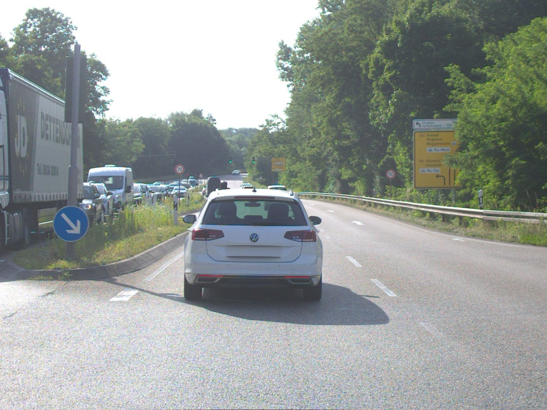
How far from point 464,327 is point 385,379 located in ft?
11.8

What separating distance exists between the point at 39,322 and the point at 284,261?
2.94 m

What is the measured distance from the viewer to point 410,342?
11.3m

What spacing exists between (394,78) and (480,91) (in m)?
18.2

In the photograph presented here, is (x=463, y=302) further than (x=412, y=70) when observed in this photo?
No

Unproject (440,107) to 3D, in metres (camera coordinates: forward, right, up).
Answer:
(69.72, 9.92, 5.76)

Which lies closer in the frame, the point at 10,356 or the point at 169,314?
the point at 10,356

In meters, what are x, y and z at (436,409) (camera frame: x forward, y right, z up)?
(8.06, 1.12, -1.39)

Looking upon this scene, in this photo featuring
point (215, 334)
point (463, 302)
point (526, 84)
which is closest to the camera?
point (215, 334)

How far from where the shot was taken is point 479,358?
33.5 feet

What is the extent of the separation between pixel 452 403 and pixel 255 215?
18.9 feet

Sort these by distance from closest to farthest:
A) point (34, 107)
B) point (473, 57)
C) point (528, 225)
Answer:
1. point (34, 107)
2. point (528, 225)
3. point (473, 57)

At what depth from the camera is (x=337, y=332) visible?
11948 millimetres

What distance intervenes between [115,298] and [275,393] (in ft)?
22.8

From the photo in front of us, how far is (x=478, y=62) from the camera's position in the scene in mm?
69973

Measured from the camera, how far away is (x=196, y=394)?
8401mm

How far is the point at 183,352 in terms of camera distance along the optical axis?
10.6m

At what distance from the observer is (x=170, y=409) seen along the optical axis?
7902mm

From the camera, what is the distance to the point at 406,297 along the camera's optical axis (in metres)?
15.7

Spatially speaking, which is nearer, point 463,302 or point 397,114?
point 463,302

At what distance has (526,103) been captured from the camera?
44.9 meters

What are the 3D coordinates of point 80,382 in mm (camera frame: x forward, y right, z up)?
(8874, -1464, -1342)

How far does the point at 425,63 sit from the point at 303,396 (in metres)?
64.4
